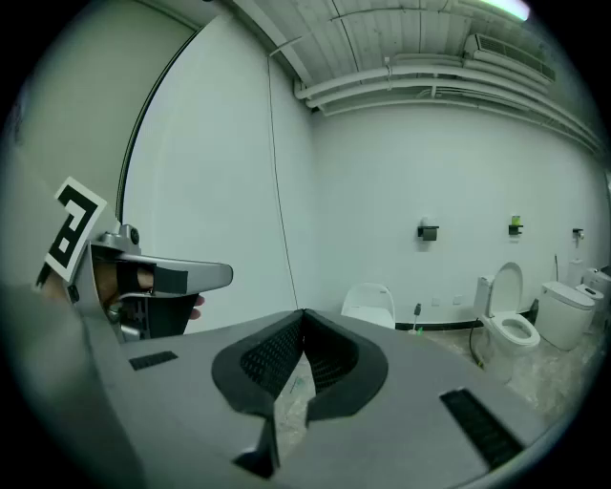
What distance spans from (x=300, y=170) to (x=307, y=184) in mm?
174

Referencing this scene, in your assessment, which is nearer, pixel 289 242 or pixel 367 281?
pixel 289 242

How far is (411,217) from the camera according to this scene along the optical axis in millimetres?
1189

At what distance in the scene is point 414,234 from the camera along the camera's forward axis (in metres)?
1.189

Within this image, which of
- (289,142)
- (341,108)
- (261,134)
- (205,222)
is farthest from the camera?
(341,108)

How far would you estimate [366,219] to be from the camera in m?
1.382

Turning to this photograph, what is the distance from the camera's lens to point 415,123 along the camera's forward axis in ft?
3.399

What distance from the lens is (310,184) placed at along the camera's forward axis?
144.8cm

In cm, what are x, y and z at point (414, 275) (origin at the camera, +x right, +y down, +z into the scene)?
(107.7, 34.4, 120.4)

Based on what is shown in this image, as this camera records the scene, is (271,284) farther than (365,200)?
No

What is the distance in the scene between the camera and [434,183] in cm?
105.4

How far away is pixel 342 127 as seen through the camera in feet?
4.529

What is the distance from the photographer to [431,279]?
3.715 feet

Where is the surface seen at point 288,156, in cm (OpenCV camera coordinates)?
(-13.9, -70.4, 109.8)

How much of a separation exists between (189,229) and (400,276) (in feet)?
5.441

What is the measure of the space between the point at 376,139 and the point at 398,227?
94.7 centimetres

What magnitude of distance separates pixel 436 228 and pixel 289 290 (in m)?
1.378

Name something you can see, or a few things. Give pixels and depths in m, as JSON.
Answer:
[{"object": "black wall fitting", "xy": [429, 232], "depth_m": 1.052}]
